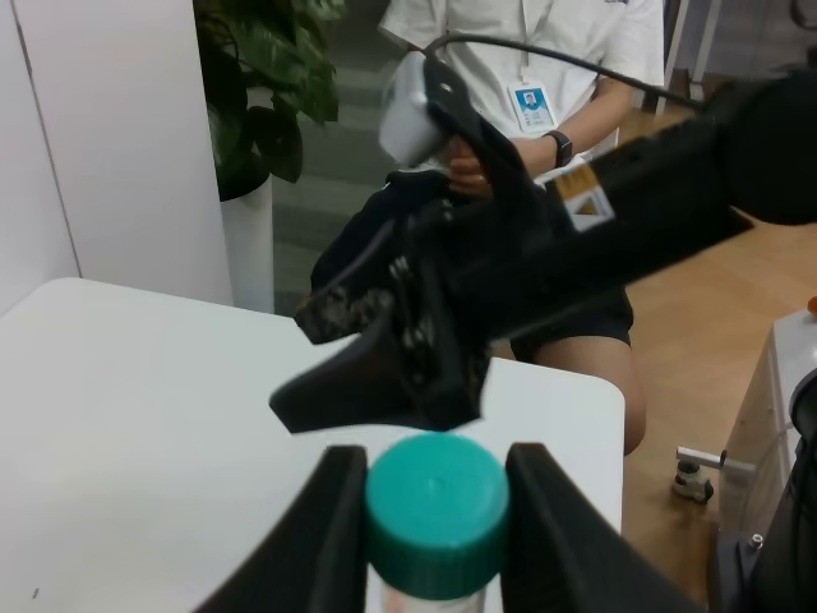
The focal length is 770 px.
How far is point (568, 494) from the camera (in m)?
0.096
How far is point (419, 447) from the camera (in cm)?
11.3
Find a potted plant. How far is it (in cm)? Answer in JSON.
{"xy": [259, 45], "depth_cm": 116.7}
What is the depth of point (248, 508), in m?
0.545
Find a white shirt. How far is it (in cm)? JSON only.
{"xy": [617, 35], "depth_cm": 114.3}
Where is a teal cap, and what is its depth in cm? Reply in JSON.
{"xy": [438, 497], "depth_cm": 10.3}
